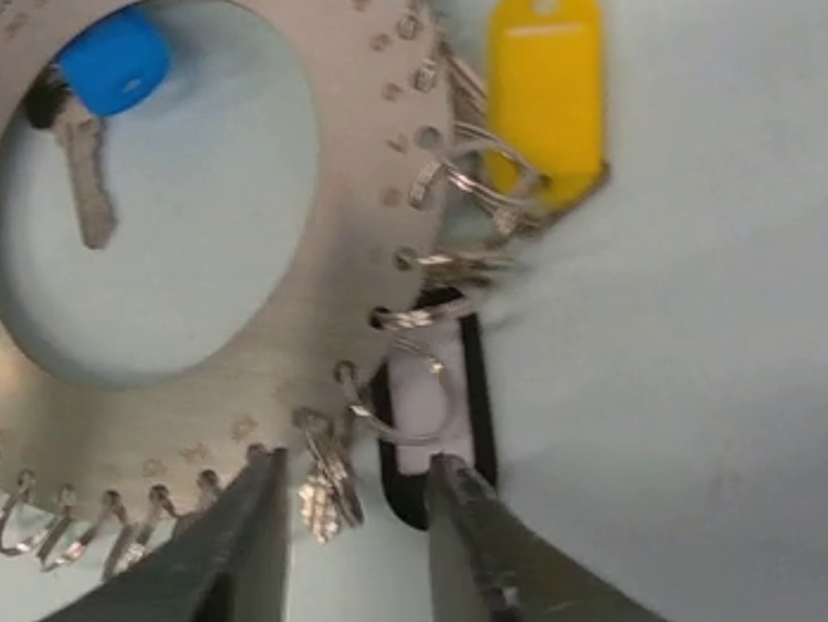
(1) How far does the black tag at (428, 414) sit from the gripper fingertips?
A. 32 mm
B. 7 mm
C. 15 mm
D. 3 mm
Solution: A
